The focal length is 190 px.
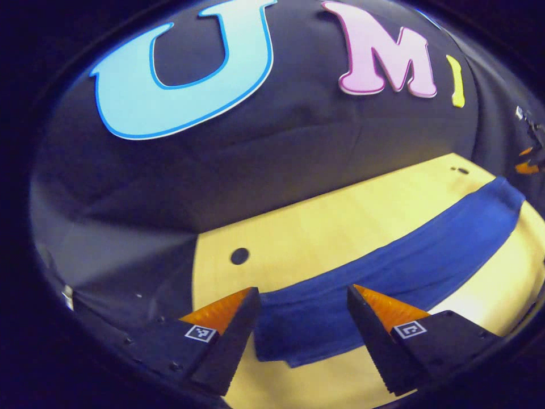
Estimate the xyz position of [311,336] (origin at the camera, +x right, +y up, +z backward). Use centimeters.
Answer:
(5.0, -23.0, -20.4)

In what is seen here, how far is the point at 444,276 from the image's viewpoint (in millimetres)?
194

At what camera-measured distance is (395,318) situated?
0.220 ft

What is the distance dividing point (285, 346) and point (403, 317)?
9.14 inches

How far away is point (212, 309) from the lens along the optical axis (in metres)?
0.10

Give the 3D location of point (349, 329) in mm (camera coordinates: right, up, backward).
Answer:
(108, -215, -194)

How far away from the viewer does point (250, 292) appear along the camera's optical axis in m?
0.14

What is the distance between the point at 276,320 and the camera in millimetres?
247

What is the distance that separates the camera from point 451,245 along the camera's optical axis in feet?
0.77

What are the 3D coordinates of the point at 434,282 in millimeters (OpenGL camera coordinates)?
(283, -161, -199)

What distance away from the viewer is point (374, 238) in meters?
0.32

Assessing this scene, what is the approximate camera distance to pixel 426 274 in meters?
0.22

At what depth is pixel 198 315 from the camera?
0.293ft
